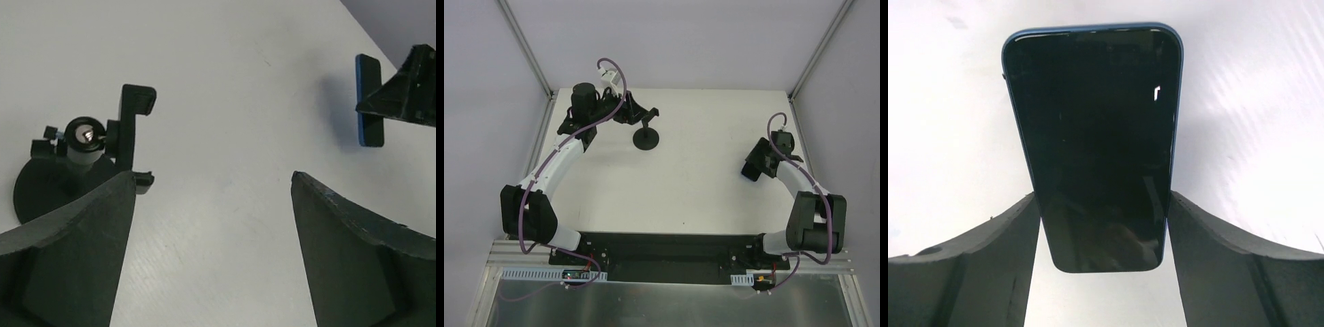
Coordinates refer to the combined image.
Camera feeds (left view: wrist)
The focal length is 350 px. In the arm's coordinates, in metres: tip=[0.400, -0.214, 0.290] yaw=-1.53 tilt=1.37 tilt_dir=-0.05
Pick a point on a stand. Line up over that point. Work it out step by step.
Stand: pixel (82, 153)
Where the gripper would land: (111, 259)
Offset right in the image ~ -0.052 m
Offset up in the image ~ 0.043 m
Image right, in the arm's axes = (cos(yaw), sin(yaw)) = (cos(-1.53), sin(-1.53)) = (0.041, -0.999)
Image up, in the arm's axes = (-sin(yaw), cos(yaw)) = (0.999, 0.041)
Move = offset right * image right + offset up * image up = -0.052 * (0.041, -0.999) + 0.043 * (0.999, 0.041) = (0.041, 0.054) m
Goal = tip + move = (0.400, -0.214) + (0.041, 0.054) = (0.441, -0.160) m
Length of the move = sqrt(0.041**2 + 0.054**2) = 0.068 m
Already lined up (within 0.02 m)? 0.068 >= 0.02, so no
